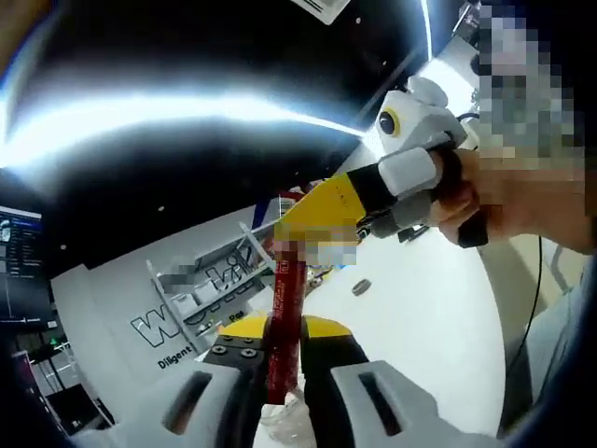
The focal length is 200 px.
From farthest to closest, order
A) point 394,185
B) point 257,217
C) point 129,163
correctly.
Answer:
point 257,217 → point 129,163 → point 394,185

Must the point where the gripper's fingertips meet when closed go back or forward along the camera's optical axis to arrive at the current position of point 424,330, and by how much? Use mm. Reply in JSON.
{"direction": "forward", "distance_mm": 116}

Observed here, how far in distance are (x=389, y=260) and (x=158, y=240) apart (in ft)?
10.453

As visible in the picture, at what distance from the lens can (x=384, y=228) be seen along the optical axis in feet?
0.436

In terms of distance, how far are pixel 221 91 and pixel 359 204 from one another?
2223 mm

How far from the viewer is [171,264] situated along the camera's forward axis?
252.7 cm

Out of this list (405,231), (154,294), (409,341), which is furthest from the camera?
(154,294)

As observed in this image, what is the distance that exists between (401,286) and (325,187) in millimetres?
494

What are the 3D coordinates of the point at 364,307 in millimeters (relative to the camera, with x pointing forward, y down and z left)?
(529, 246, -219)

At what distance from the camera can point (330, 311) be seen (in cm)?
72.7

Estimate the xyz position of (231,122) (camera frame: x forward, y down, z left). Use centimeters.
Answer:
(214.3, -129.1, 75.1)

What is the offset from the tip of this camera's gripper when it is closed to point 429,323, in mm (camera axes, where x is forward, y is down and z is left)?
(122, 118, -241)

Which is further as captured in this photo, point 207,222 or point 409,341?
point 207,222

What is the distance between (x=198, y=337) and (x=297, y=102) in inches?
134.51

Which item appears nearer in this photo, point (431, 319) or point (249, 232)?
point (431, 319)

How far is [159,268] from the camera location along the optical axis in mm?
2393

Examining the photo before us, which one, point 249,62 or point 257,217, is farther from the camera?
point 257,217

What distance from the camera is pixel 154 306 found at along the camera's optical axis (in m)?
2.027

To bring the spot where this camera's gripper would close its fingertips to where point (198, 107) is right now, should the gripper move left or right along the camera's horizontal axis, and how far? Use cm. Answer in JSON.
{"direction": "left", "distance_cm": 89.0}

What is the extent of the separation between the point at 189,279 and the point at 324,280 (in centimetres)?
207.5

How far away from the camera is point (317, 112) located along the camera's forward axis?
305.7 cm

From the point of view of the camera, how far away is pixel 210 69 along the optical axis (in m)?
1.314

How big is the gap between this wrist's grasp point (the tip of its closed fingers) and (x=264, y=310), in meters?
2.513

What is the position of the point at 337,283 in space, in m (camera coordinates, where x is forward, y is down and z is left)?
(1.113, 0.341, -0.270)

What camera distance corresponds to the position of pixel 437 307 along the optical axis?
10.36 inches

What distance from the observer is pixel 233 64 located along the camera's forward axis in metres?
1.423

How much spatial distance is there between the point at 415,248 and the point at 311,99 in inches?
115.75
